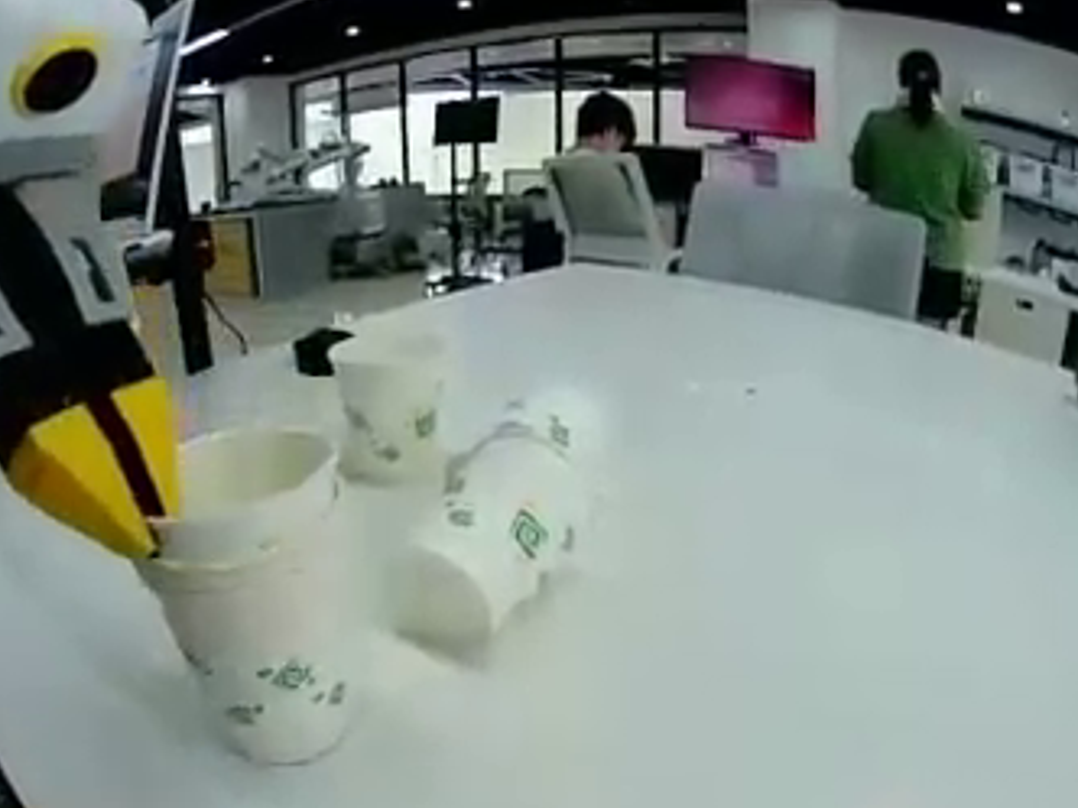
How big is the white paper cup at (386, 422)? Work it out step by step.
Actual size ≈ 9.9 cm
Opposite edges: (386, 332), (386, 481)
Apparent size = 481 - 332 = 149 px
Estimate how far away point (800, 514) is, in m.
0.391
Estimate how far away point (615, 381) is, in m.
0.619
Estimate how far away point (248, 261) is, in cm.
436.0
